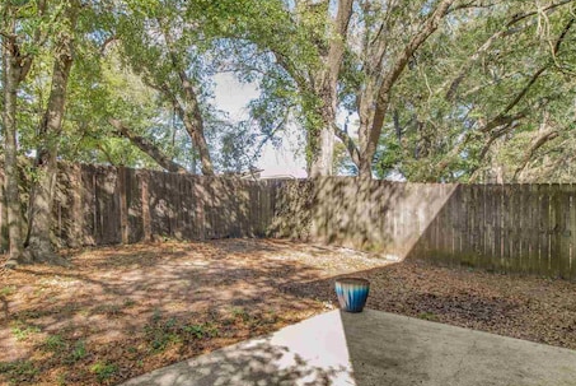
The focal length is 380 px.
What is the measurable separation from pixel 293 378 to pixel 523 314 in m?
3.03

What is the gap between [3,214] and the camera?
5763 mm

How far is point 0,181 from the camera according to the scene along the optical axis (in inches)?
228

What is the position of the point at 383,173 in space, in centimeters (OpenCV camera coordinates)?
(425, -84, 1732)

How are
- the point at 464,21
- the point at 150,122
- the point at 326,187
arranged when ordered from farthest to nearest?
the point at 150,122 → the point at 464,21 → the point at 326,187

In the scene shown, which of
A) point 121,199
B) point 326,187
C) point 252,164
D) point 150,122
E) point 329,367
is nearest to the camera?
point 329,367

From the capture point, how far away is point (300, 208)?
9524 mm

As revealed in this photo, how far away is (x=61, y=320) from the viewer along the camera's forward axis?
3.28 meters

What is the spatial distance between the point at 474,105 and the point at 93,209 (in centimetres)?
1153

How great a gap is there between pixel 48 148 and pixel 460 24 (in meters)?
10.3

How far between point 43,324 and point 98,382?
50.3 inches

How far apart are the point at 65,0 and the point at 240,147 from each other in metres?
8.03

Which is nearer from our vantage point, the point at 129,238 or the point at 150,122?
the point at 129,238

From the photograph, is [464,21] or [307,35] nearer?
[307,35]

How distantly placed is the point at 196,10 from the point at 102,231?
437 cm

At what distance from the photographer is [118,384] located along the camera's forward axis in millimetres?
2296

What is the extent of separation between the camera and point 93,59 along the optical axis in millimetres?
6816

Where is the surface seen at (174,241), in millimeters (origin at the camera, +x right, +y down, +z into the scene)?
(-2518, 1073, 8128)

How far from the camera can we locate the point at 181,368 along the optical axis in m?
2.52

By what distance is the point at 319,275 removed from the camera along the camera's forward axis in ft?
18.5

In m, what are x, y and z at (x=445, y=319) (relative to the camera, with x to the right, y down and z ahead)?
(1.62, 1.31, 3.96)

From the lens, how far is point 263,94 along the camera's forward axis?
10.3 meters

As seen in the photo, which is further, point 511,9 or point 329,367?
point 511,9
